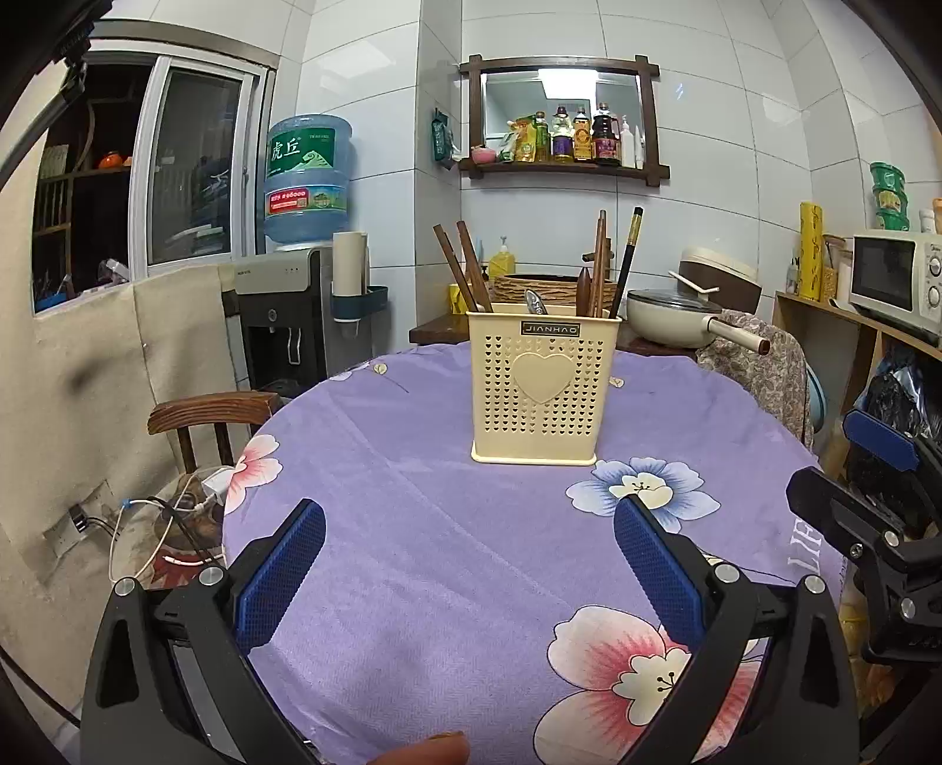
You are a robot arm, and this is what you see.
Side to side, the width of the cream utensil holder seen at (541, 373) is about 13.0 cm.
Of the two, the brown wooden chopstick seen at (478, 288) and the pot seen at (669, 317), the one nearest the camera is the brown wooden chopstick.
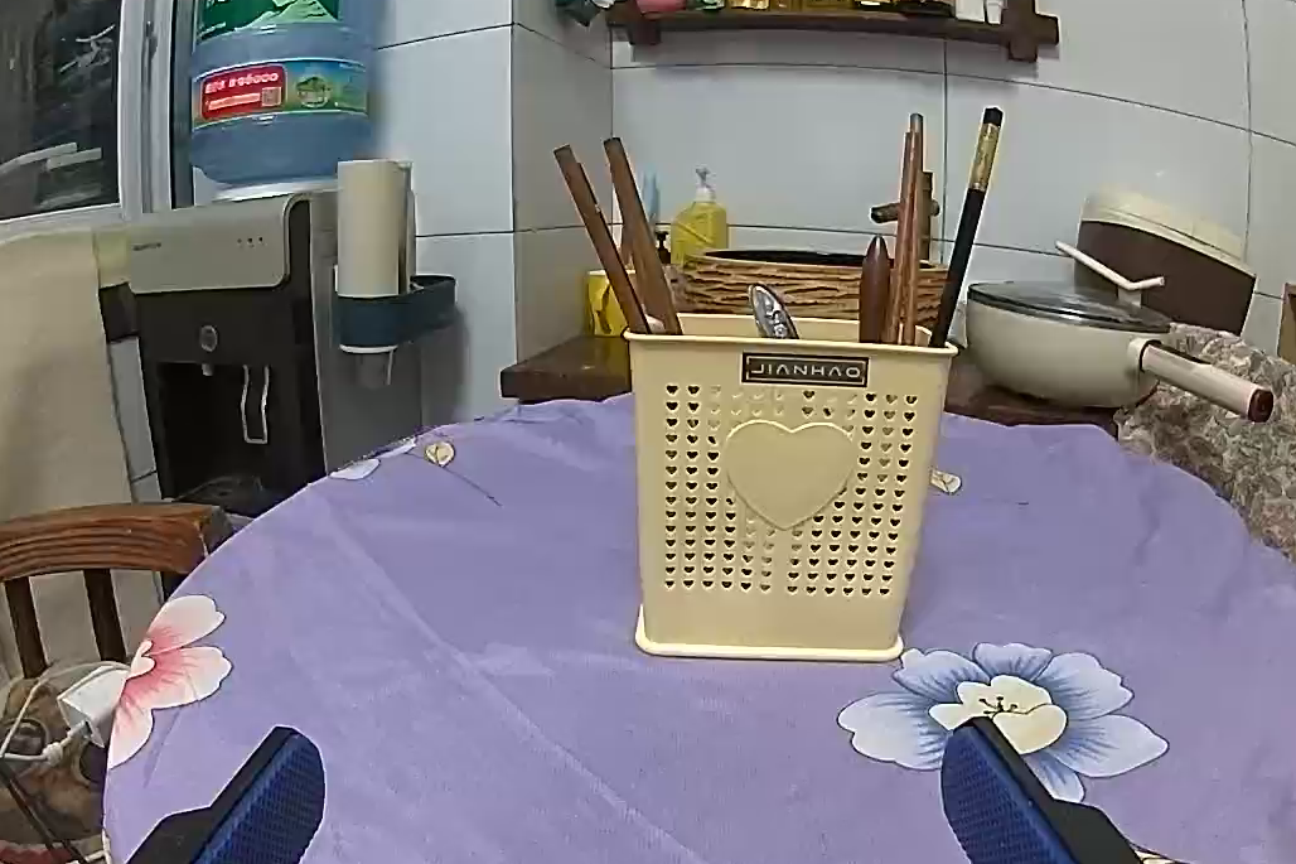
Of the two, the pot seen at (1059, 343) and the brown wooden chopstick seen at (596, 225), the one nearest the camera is the brown wooden chopstick.
